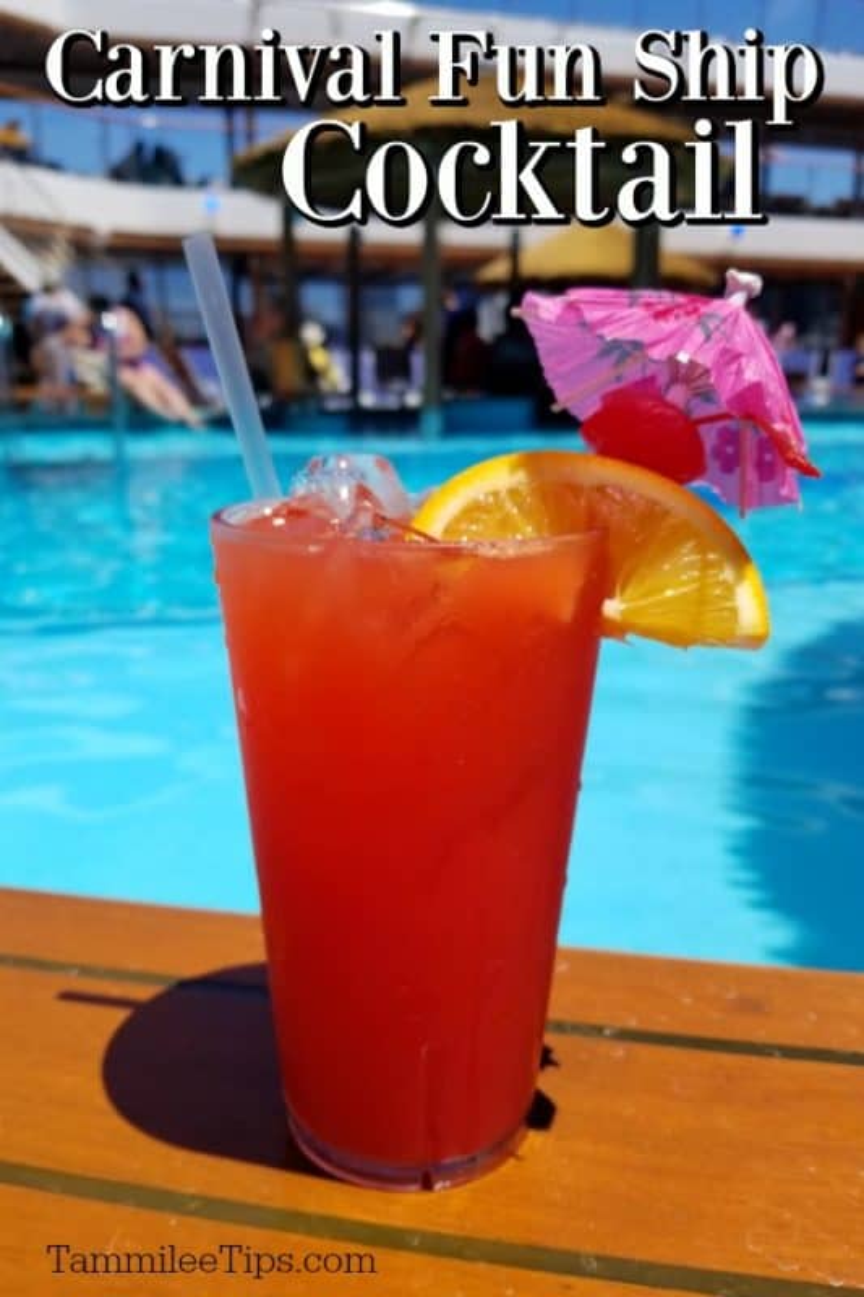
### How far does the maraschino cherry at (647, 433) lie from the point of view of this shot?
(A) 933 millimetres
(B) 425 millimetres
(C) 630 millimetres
(B) 425 millimetres

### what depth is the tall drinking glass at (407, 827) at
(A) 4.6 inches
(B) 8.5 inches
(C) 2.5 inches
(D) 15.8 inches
(D) 15.8 inches

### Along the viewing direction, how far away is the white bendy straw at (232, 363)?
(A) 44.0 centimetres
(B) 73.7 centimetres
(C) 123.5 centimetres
(A) 44.0 centimetres

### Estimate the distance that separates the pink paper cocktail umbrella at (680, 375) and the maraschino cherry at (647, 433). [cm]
1.5 centimetres

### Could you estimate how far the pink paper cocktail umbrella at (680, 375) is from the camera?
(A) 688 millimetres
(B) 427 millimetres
(B) 427 millimetres

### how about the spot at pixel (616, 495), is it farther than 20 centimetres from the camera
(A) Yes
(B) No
(A) Yes

